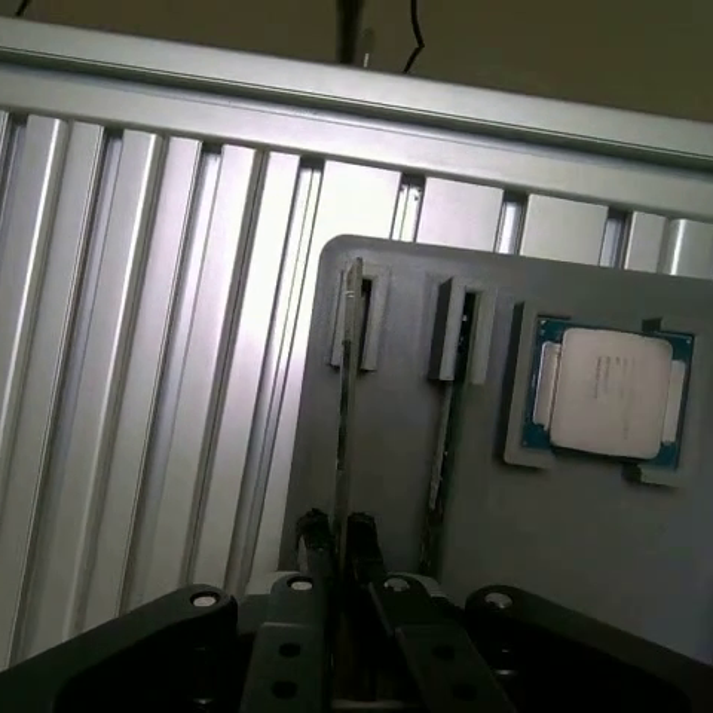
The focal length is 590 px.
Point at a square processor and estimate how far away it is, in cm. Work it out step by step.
Location: (608, 389)
Opposite edges: (531, 380), (685, 402)
Apparent span = √((685 − 531)² + (402 − 380)²) = 156 px
Physical span ≈ 5.3 cm
Depth = focal length × physical span ÷ apparent span = 590 × 5.3 ÷ 156 = 20.0 cm
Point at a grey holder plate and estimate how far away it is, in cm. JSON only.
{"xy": [525, 550], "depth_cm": 21.4}
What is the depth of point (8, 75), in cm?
23.7
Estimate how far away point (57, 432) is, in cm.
23.2
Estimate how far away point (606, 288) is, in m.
0.215
